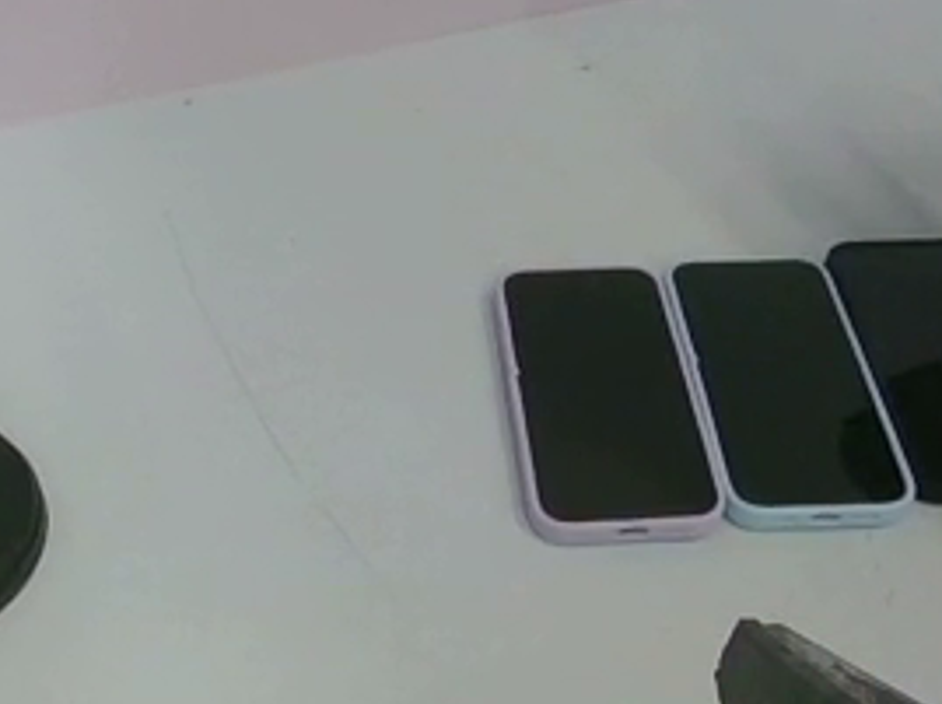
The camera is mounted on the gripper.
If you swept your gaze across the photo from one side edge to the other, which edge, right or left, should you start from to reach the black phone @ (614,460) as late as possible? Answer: left
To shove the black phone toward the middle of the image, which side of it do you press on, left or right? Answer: right
